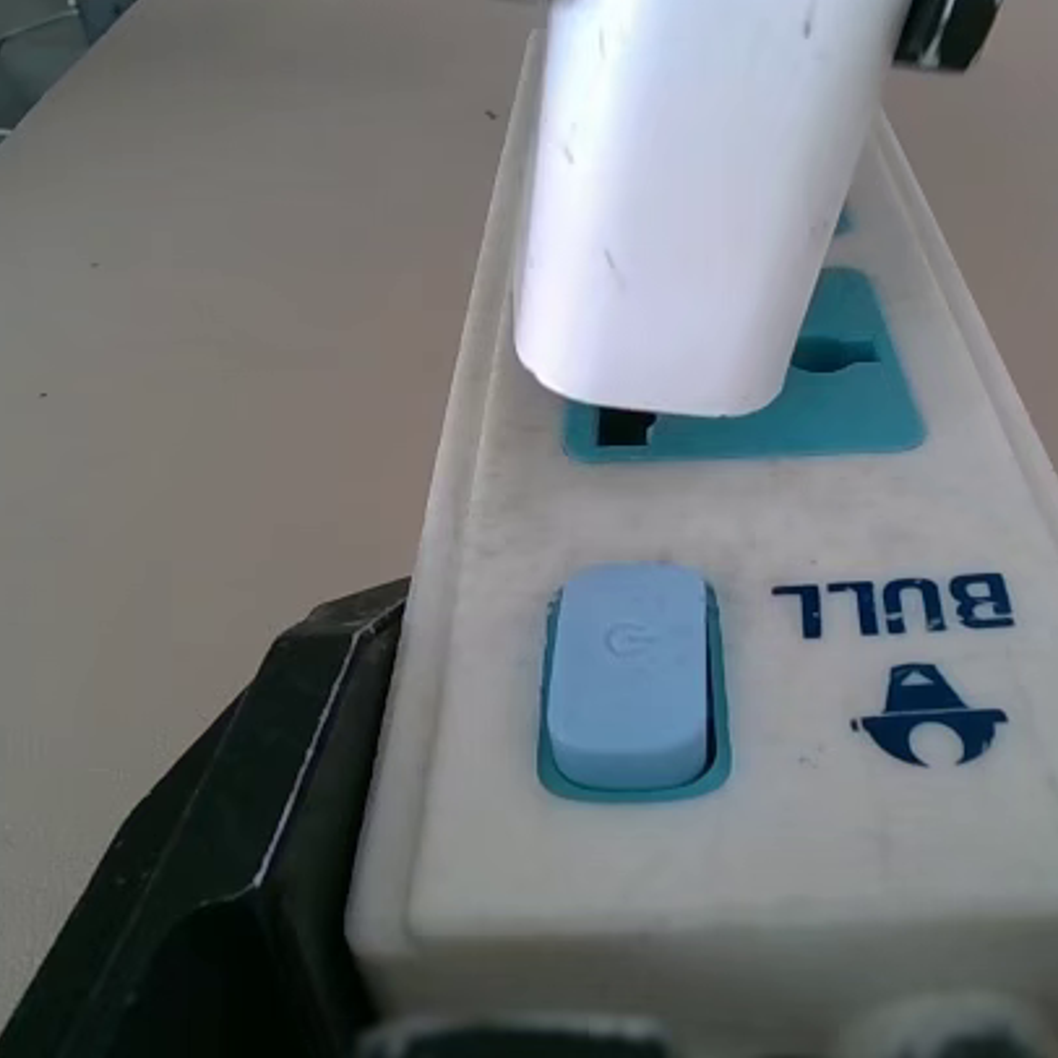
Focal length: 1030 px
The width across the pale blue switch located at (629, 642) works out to 0.011 m.
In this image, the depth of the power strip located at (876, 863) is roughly 0.065 m.
